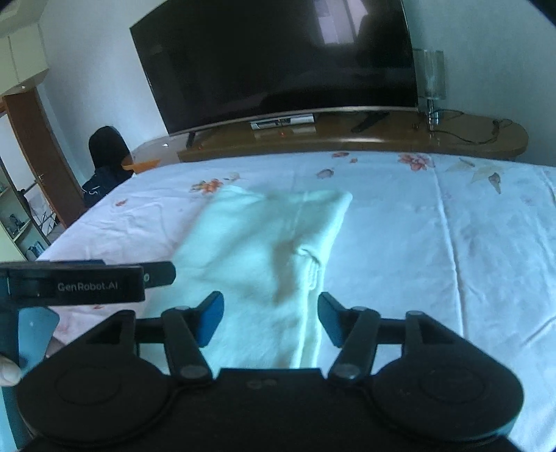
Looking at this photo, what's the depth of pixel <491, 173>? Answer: roughly 0.322 meters
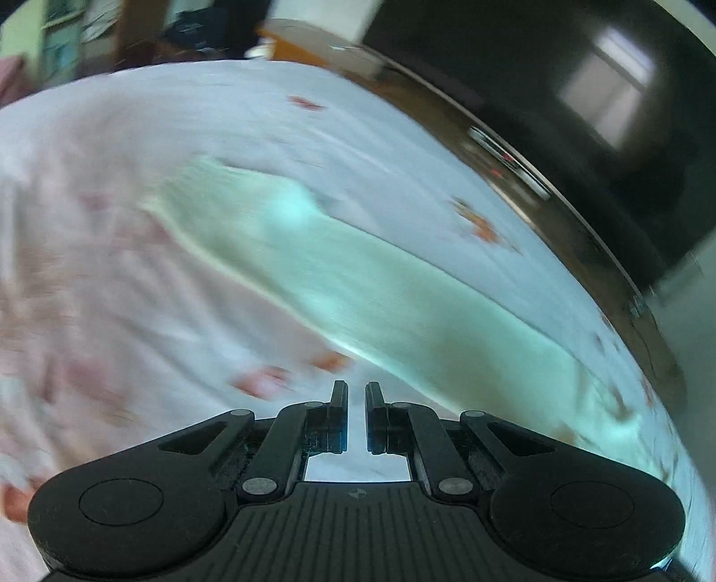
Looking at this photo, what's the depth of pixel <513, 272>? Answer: roughly 0.333 meters
